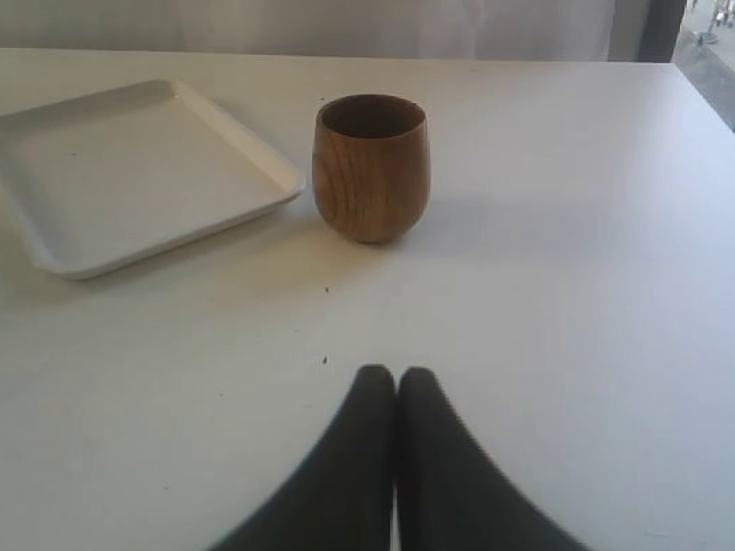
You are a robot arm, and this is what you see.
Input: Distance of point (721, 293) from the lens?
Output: approx. 42.4 cm
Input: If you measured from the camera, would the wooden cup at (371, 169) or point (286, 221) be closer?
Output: the wooden cup at (371, 169)
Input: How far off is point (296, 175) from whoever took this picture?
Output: approx. 51.8 cm
